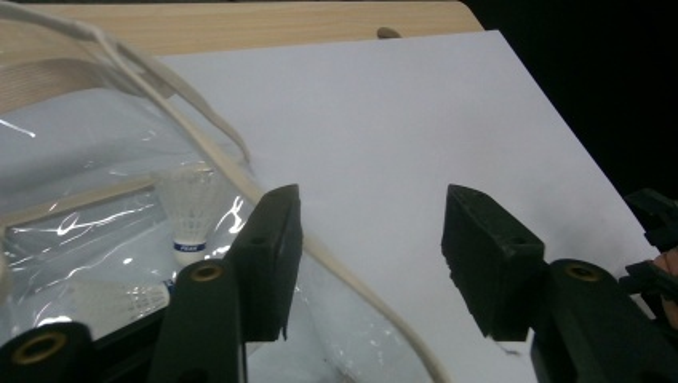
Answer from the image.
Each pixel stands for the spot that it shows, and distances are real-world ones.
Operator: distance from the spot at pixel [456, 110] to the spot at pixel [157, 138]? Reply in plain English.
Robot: Looks like 0.401 meters.
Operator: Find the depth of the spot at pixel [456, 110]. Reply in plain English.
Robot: Roughly 0.516 meters from the viewpoint.
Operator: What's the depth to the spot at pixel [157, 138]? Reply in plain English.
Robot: 0.335 meters or so.
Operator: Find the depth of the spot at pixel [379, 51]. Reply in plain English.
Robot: That's 0.506 meters.
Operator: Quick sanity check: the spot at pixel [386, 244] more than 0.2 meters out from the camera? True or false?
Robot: True
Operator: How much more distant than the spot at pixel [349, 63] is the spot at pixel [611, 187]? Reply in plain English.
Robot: Close to 0.106 meters.
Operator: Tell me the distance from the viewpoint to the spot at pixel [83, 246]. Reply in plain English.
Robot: 0.279 meters from the camera.
